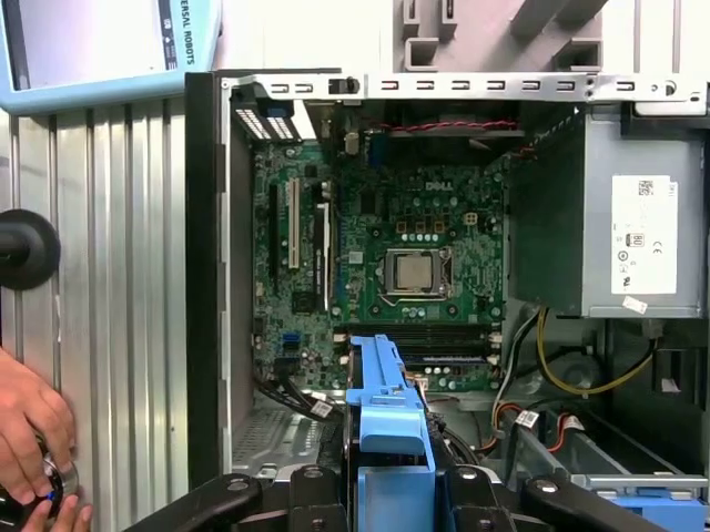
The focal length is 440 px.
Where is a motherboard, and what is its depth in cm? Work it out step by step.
Location: (368, 248)
Endpoints: (254, 266), (503, 266)
Span in the image = 503 - 254 = 249 px
Real span ≈ 24.3 cm
Distance from the camera = focal length * real span / span in the image = 440 * 24.3 / 249 = 42.9 cm
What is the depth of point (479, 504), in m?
0.097
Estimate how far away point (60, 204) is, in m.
0.453
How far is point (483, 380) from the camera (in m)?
0.434
